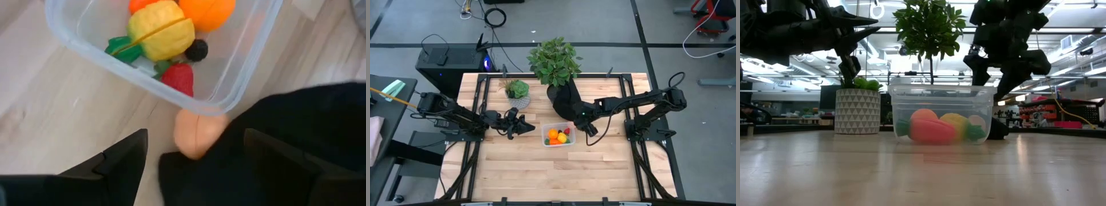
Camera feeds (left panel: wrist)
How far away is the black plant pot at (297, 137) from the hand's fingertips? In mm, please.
81 millimeters
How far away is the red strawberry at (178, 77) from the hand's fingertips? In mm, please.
74 millimeters
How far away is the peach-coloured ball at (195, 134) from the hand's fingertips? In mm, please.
42 millimeters
